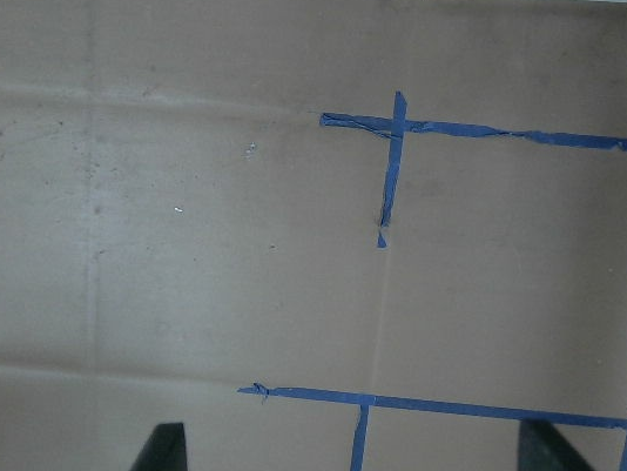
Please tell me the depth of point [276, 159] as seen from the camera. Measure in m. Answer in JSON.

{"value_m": 0.454}

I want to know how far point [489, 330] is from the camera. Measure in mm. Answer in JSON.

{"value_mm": 476}

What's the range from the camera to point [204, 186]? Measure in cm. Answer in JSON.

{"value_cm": 46.0}

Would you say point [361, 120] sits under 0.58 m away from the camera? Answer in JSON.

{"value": true}

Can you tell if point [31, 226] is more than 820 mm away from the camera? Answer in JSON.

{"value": false}

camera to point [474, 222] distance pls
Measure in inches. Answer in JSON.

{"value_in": 18.1}

